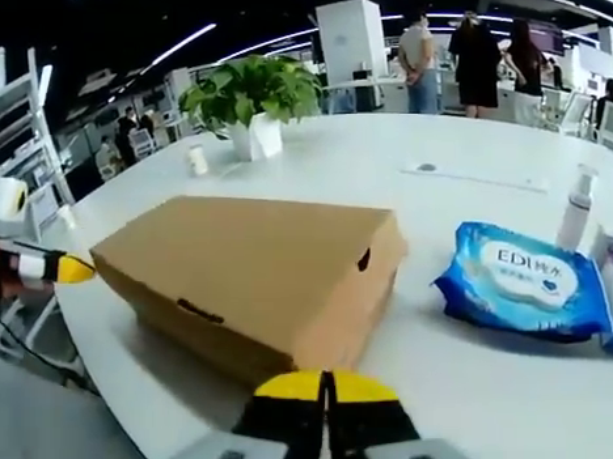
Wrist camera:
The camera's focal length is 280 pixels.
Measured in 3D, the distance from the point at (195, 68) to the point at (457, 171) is 689.1cm.
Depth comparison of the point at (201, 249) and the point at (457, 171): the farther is the point at (457, 171).
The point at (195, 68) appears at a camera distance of 541.4cm.
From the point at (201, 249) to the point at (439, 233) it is 27.8cm.
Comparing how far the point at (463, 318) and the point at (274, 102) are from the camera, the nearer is the point at (463, 318).
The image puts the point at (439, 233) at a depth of 32.3cm.
